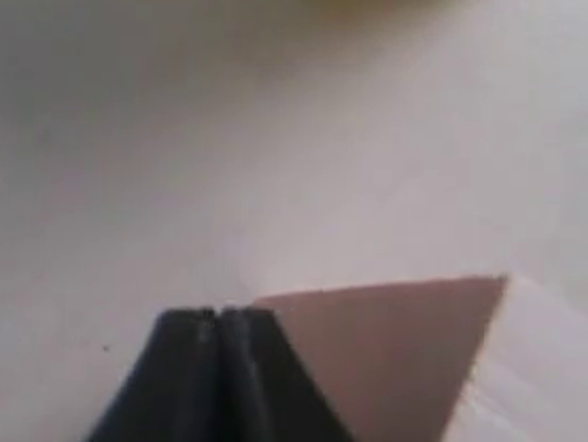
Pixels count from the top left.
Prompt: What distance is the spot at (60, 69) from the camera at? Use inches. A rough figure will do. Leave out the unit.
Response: 7

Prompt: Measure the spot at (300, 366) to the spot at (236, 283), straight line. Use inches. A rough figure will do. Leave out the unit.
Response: 3

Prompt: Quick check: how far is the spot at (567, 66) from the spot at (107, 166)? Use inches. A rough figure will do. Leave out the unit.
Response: 4

